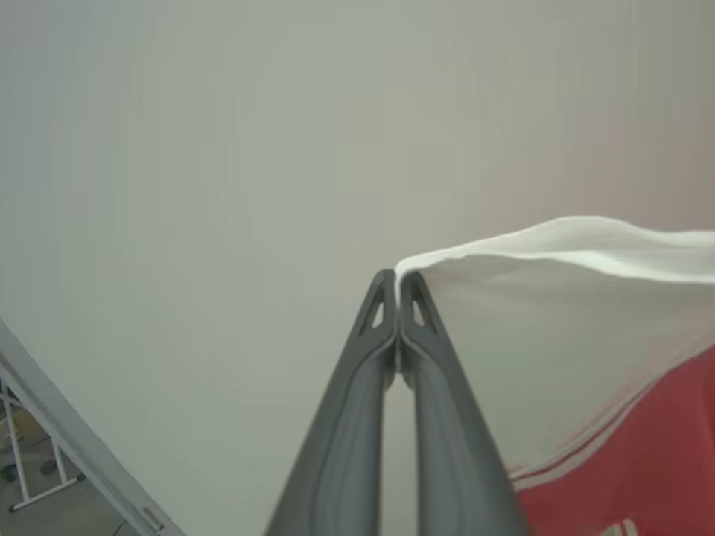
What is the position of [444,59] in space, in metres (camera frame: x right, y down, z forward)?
(0.068, -0.164, 0.273)

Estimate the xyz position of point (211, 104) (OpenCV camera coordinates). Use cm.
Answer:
(-11.7, -13.2, 29.4)

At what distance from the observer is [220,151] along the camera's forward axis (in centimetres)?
30.4

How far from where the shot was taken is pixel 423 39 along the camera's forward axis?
0.890 ft

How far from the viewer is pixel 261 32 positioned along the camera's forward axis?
0.28m

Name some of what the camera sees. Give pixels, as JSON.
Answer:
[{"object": "white sleeve", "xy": [578, 313]}]

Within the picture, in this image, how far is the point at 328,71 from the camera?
28.1 centimetres

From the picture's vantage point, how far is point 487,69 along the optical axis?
0.27 metres

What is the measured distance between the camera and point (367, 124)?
0.29 m

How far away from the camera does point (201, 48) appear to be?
284 mm

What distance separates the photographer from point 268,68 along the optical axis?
28.4 centimetres
